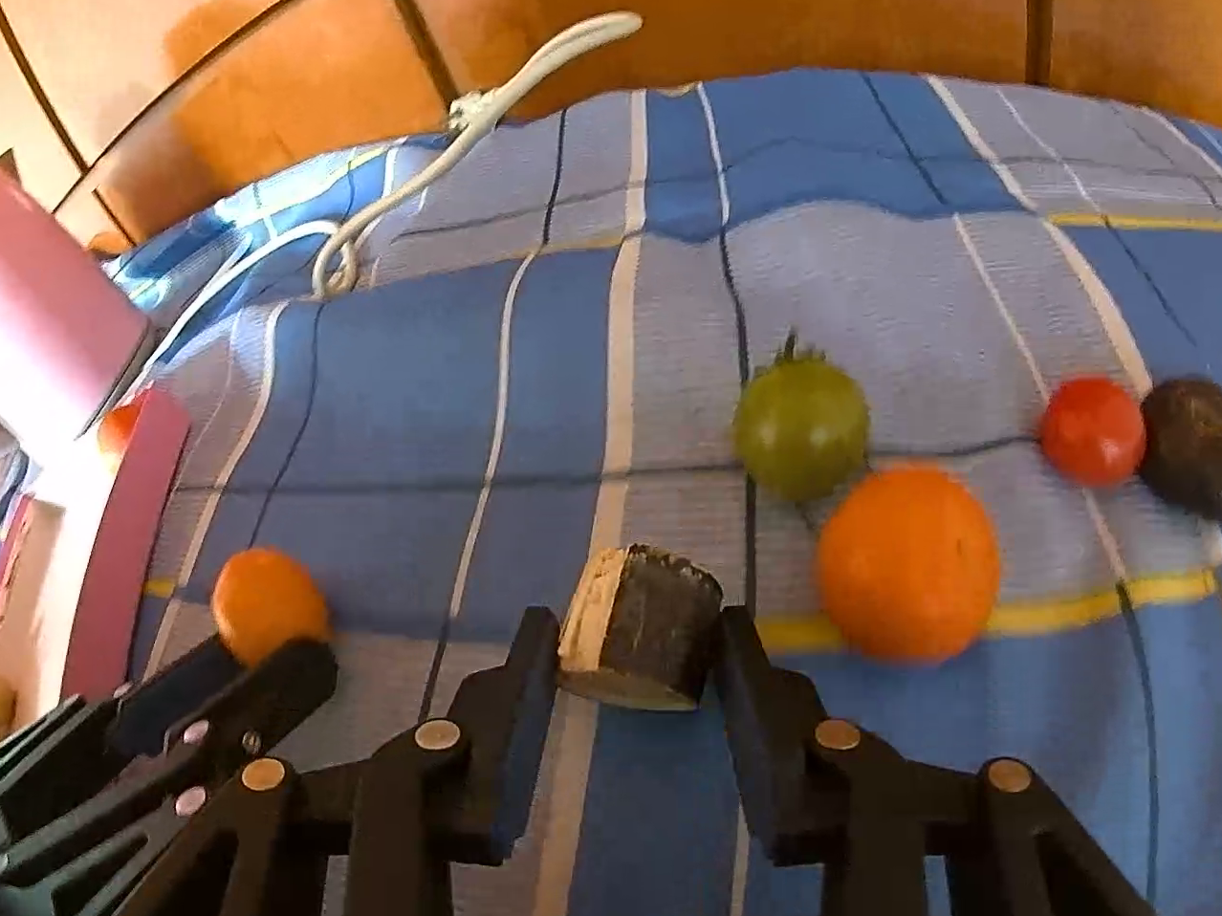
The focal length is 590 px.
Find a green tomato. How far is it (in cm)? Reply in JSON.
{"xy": [803, 417], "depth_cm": 12.6}
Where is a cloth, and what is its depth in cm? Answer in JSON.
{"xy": [522, 391], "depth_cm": 18.3}
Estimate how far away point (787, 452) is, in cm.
12.9
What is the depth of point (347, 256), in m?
0.28
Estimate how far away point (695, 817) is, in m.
0.10
